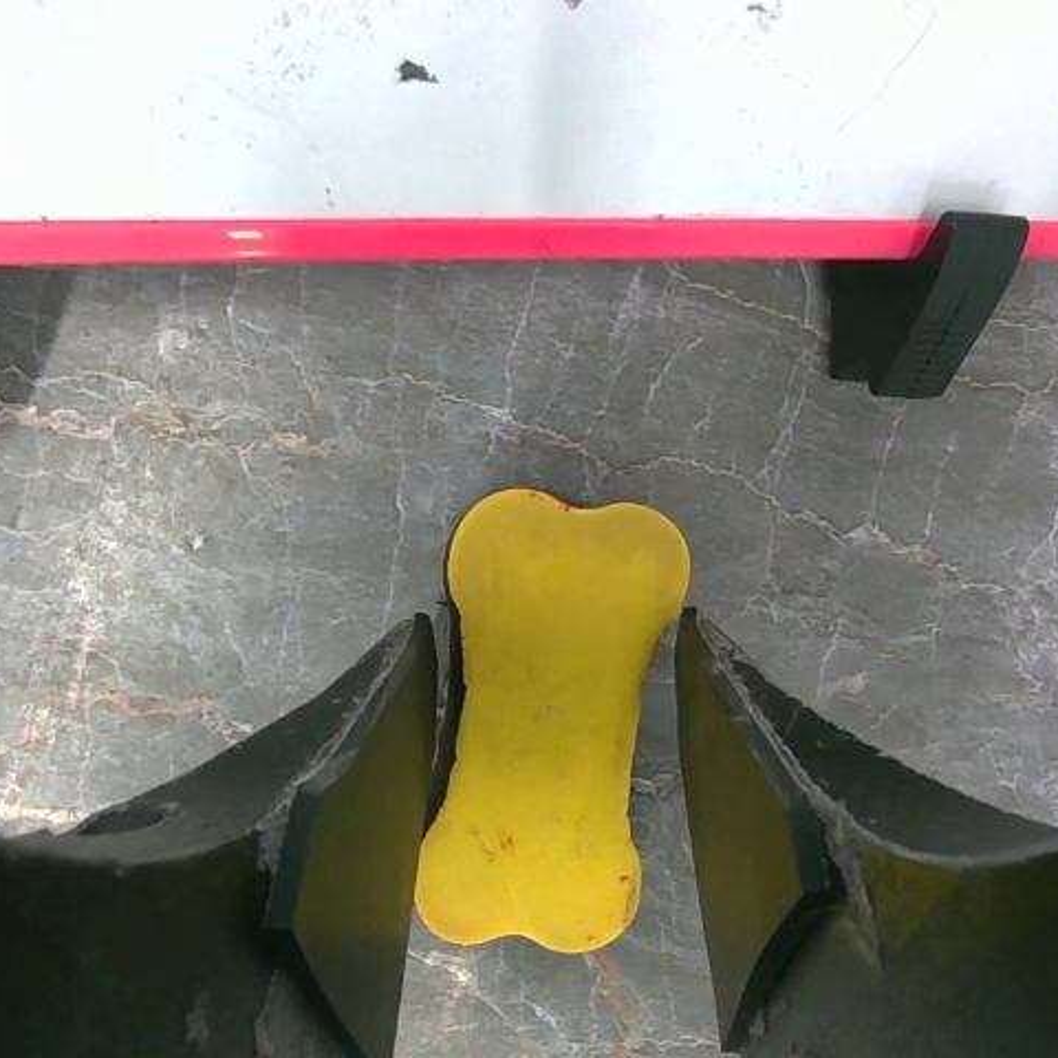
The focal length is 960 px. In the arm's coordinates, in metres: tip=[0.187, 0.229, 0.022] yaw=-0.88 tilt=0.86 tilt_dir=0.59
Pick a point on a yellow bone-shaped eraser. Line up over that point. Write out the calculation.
Yellow bone-shaped eraser: pixel (567, 578)
Going straight down, the gripper lands at: (556, 639)
Gap right in the picture ~ 0.000 m
Gap up in the picture ~ 0.010 m
Picture right, in the arm's axes = (cos(yaw), sin(yaw)) = (cos(-0.88), sin(-0.88)) = (0.637, -0.771)
Picture up, in the arm's axes = (-sin(yaw), cos(yaw)) = (0.771, 0.637)
Move = gap right * picture right + gap up * picture up = 0.000 * (0.637, -0.771) + 0.010 * (0.771, 0.637) = (0.008, 0.006) m
New position = tip + move = (0.187, 0.229) + (0.008, 0.006) = (0.195, 0.235) m
Distance to move = sqrt(0.008**2 + 0.006**2) = 0.010 m
Lined up already (within 0.02 m)? 0.010 < 0.02, so yes
